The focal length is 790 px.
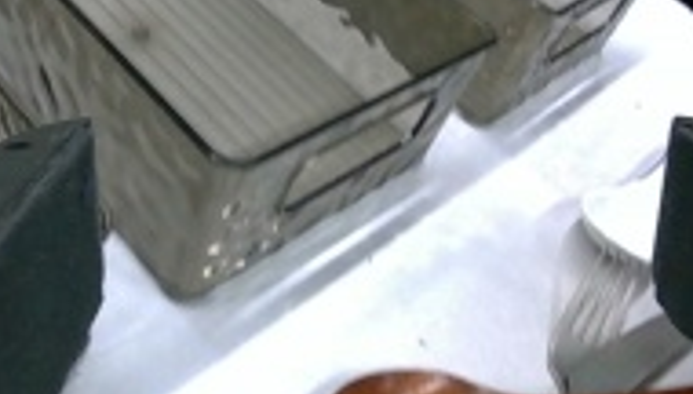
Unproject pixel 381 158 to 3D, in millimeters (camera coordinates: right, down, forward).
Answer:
(14, -16, 323)

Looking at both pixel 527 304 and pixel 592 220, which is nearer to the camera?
pixel 527 304

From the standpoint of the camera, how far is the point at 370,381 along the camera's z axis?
0.28 meters

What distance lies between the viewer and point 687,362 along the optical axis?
0.35 m

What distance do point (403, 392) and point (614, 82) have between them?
288mm

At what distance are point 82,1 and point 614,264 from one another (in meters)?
0.28

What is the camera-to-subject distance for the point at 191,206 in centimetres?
25.0

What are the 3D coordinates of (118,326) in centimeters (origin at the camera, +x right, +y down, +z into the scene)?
(-7.8, 4.3, 27.2)

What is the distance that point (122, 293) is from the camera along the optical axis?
0.918 feet

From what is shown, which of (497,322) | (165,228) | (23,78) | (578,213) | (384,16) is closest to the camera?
(165,228)

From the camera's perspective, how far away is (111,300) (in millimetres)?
277

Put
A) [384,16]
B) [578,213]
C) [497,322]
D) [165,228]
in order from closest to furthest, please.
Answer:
1. [165,228]
2. [497,322]
3. [384,16]
4. [578,213]

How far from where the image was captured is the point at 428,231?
0.35m

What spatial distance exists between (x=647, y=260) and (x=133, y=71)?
24.4cm

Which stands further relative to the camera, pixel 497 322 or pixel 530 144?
pixel 530 144

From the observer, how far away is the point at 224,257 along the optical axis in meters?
0.28

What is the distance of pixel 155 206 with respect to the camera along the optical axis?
0.871 ft

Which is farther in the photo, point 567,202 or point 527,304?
point 567,202

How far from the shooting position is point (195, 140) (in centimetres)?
23.4

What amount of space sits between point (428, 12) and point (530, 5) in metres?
0.05

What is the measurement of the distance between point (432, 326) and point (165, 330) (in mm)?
103

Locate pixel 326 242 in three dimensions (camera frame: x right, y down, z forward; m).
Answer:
(-0.009, 0.018, 0.326)

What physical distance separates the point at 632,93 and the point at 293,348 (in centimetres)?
29.5
